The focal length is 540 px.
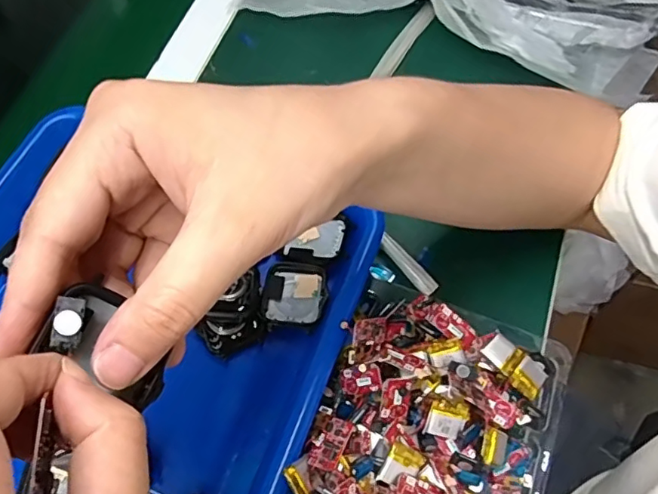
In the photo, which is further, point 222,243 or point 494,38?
point 494,38

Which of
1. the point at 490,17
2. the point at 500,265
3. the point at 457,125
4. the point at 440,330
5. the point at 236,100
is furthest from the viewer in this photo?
the point at 490,17

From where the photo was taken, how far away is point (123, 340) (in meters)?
0.146

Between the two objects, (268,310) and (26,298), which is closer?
(26,298)

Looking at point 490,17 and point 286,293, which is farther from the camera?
point 490,17

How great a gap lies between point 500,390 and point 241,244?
0.720ft

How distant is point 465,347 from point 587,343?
32.76 inches

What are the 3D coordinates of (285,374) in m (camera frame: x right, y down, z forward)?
(-0.025, 0.073, 0.305)

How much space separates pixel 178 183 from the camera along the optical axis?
0.160 metres

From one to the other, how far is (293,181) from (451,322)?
18.8 centimetres

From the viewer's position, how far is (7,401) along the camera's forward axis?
11.2 centimetres

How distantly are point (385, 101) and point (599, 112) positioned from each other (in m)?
0.171

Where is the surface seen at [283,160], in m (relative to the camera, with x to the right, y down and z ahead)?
(-0.014, -0.025, 0.161)

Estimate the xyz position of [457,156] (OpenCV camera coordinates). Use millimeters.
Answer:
(52, -36, 232)

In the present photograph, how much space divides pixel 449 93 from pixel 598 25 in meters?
0.260

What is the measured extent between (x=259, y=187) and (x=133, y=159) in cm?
3.6

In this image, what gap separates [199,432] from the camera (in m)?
0.290

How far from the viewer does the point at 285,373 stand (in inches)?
12.02

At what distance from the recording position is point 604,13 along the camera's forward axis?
413mm

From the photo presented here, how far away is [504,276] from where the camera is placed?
1.163 feet

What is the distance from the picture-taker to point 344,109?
0.592 feet

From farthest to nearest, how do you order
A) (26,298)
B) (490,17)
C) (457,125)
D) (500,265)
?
(490,17) > (500,265) > (457,125) > (26,298)

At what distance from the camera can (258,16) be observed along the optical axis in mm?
460
